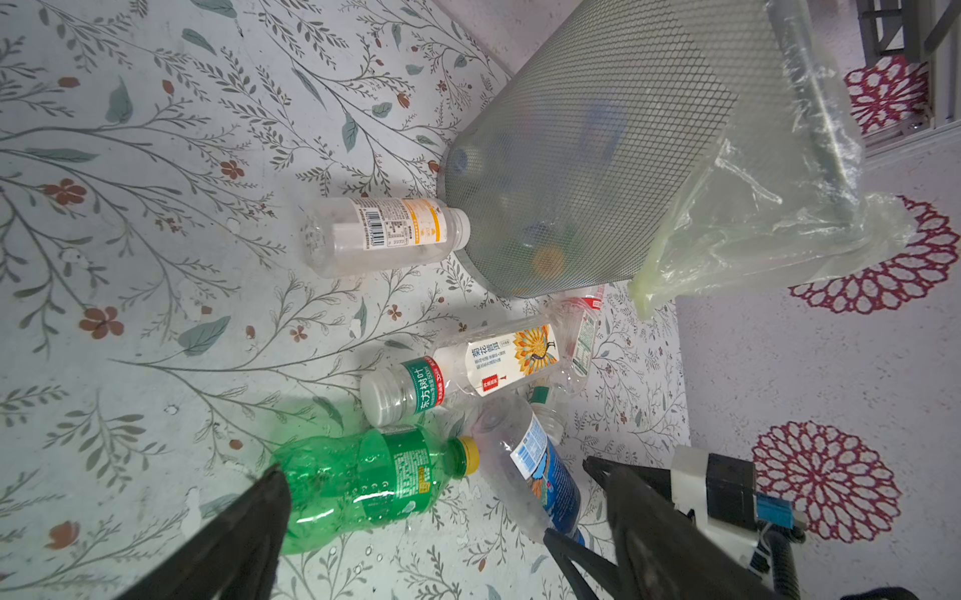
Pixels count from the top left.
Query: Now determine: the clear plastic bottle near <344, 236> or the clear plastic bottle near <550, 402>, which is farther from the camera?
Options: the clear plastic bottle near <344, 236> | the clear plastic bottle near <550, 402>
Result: the clear plastic bottle near <550, 402>
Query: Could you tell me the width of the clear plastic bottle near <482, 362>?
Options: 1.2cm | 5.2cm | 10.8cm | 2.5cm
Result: 5.2cm
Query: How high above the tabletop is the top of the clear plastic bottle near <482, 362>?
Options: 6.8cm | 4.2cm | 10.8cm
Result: 6.8cm
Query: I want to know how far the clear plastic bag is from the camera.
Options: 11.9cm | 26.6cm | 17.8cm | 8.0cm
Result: 17.8cm
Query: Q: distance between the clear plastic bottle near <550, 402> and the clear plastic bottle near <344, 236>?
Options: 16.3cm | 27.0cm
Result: 27.0cm
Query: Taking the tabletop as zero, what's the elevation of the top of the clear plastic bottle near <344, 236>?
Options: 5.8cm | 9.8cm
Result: 5.8cm
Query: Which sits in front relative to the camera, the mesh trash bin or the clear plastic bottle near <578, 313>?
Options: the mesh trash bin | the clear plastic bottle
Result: the mesh trash bin
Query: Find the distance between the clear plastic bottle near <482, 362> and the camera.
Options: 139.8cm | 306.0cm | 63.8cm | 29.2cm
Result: 29.2cm
